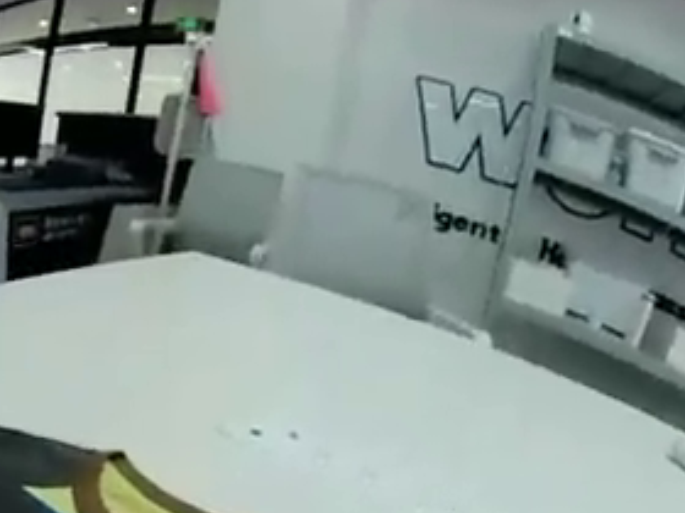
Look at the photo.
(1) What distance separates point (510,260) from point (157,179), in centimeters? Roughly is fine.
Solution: About 180cm.
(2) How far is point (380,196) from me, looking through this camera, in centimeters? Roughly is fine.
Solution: About 155cm.
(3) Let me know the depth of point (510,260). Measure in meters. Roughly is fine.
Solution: About 1.96m.
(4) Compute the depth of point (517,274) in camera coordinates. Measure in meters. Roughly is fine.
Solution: About 1.94m.
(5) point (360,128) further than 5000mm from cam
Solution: No.
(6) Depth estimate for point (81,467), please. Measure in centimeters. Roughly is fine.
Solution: About 29cm.
